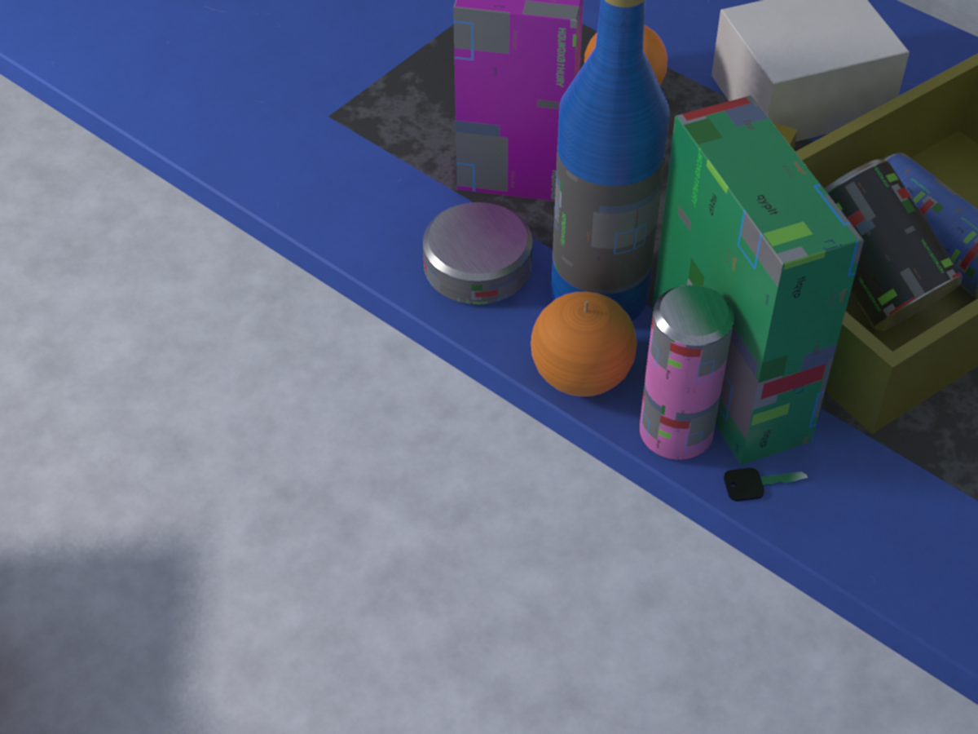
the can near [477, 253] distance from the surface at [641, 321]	0.14 metres
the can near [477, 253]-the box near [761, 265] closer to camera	the box
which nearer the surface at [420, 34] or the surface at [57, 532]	the surface at [420, 34]
